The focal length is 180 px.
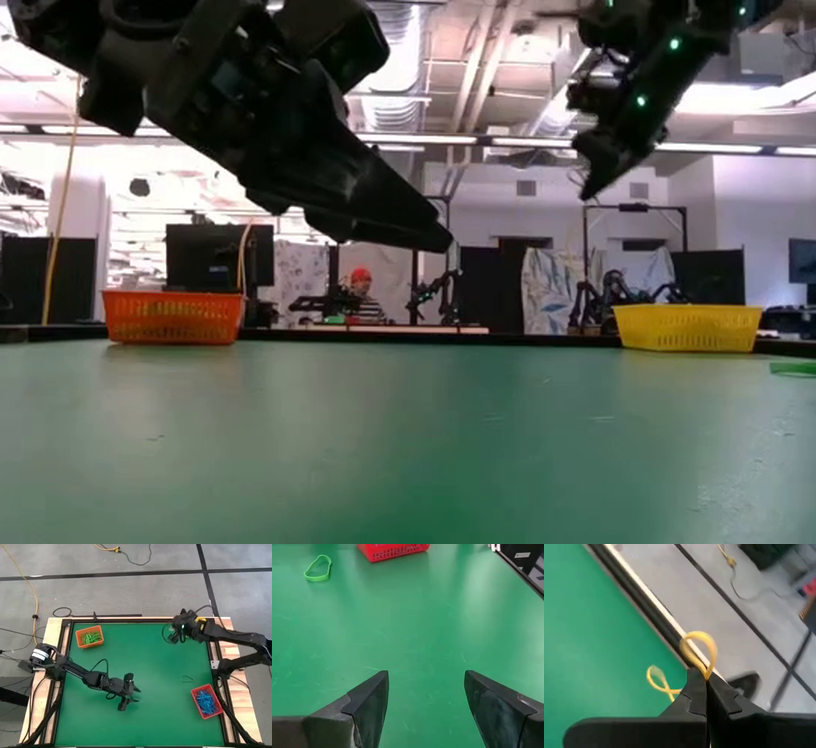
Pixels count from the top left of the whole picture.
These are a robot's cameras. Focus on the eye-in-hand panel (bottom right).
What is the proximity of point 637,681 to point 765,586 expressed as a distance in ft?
7.54

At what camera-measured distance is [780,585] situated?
231.9cm

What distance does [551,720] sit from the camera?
22.7 cm

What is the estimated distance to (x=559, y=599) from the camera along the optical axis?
29.3 cm

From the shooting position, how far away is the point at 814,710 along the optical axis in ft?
5.16

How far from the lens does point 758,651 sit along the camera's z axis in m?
1.62

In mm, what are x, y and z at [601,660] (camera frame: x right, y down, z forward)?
(-118, 22, 279)

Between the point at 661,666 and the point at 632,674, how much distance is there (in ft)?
0.16

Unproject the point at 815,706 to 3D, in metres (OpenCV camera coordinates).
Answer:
(1.230, 0.547, 1.604)

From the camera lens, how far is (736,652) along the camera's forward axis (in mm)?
1522

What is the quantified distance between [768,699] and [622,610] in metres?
1.45

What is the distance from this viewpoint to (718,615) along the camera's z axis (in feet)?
5.37

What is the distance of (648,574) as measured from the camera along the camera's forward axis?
1536 millimetres

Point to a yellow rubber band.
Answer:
[697,651]

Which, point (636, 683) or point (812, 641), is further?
point (812, 641)

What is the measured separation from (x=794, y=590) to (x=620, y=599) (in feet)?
8.97

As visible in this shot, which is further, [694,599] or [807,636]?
[807,636]

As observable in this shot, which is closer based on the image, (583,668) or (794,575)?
(583,668)
